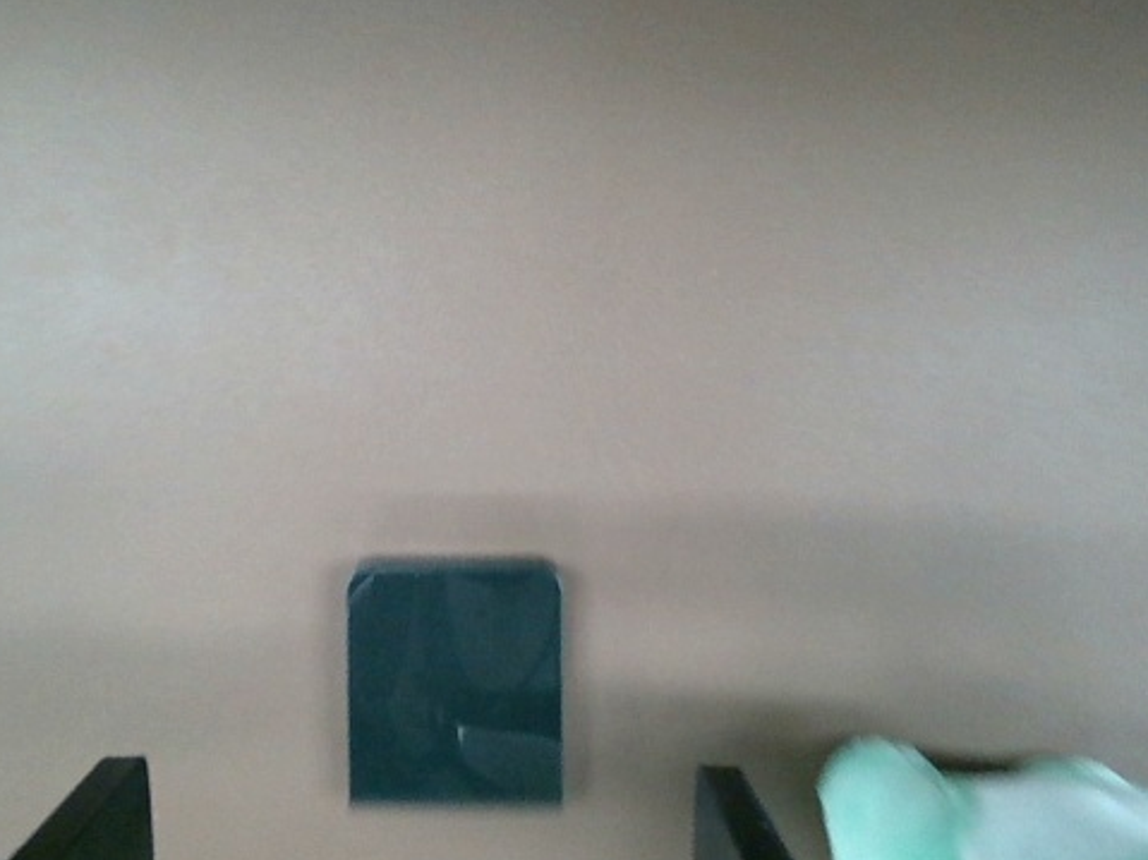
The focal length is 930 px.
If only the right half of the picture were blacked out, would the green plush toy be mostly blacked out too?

yes

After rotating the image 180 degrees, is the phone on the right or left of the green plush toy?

right

